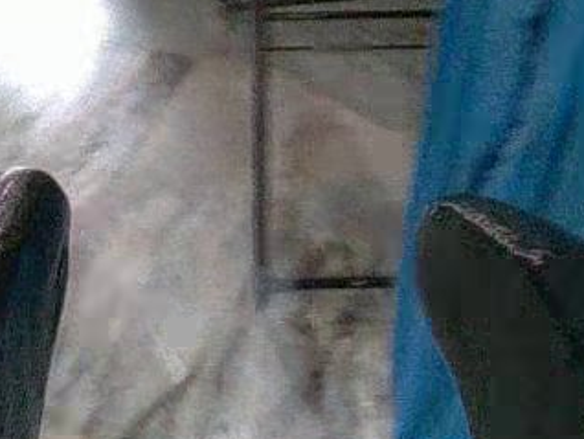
Depth reading at the surface at (471, 294), in cm? Digits only.
=> 9
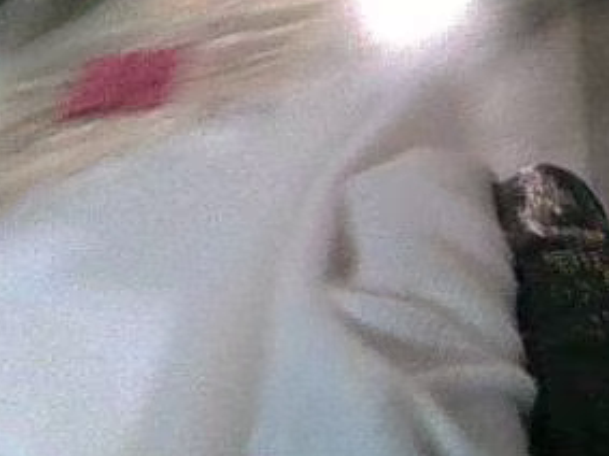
Depth reading at the surface at (425, 403), in cm? Digits only.
=> 6
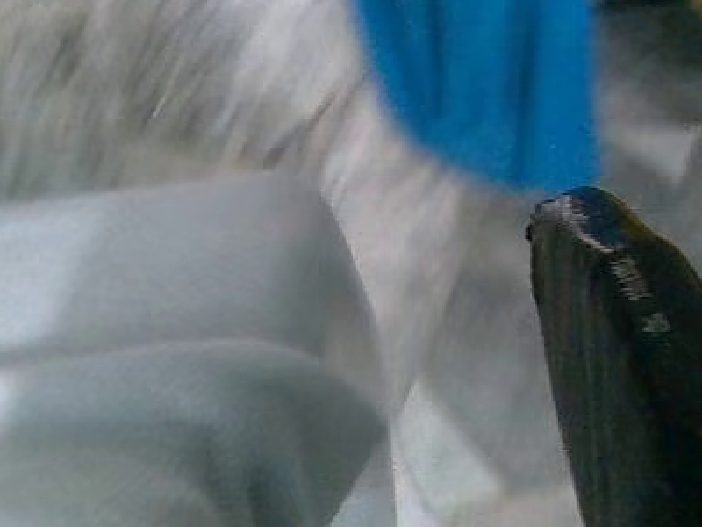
Depth reading at the surface at (685, 267), in cm? Digits only.
=> 7
